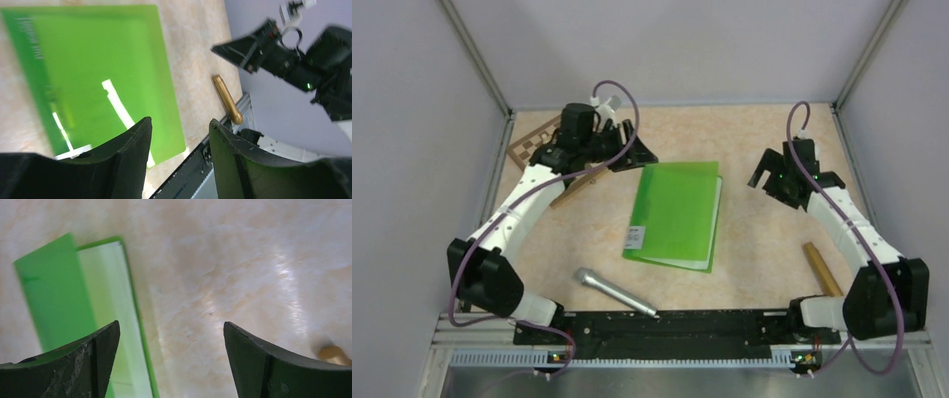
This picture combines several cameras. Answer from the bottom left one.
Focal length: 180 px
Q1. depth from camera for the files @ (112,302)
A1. 31.0 centimeters

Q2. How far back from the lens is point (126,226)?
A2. 26.9 centimeters

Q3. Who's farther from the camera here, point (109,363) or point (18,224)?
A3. point (18,224)

